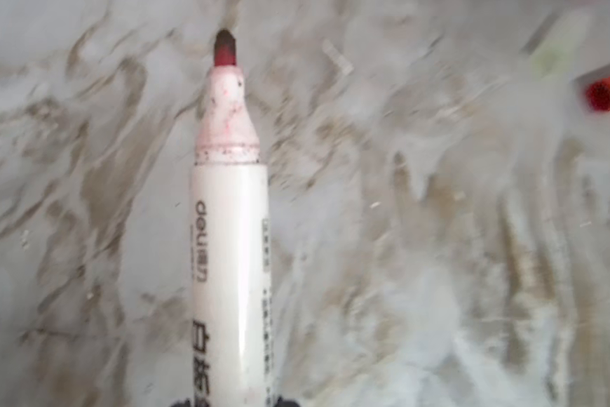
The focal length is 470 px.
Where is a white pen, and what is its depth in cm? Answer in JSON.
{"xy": [232, 263], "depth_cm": 8.6}
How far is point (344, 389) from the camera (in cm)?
16.2
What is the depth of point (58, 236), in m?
0.157
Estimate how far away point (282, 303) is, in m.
0.167
